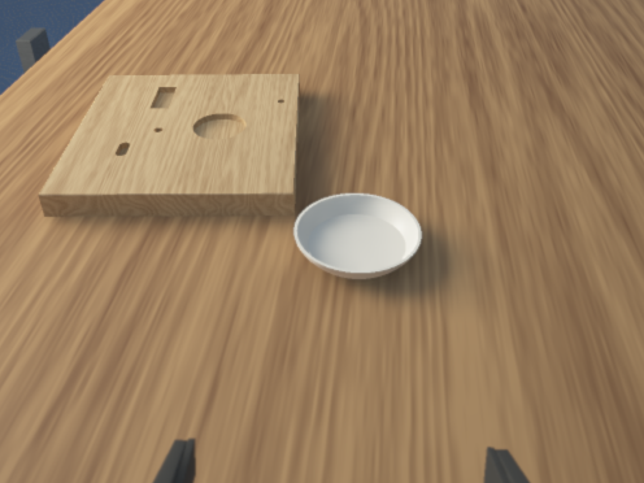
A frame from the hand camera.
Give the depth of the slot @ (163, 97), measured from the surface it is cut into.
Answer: 0.5 cm.
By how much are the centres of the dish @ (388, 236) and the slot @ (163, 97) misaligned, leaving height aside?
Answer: 19.7 cm.
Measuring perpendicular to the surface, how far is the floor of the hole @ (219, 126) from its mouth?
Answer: 0.5 cm.
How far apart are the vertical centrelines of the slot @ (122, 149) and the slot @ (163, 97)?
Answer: 7.1 cm.
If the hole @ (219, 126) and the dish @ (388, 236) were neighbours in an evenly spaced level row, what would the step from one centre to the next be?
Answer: 13.6 cm.
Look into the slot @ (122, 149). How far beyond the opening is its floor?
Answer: 0.4 cm.
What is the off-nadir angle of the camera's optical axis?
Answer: 51°.
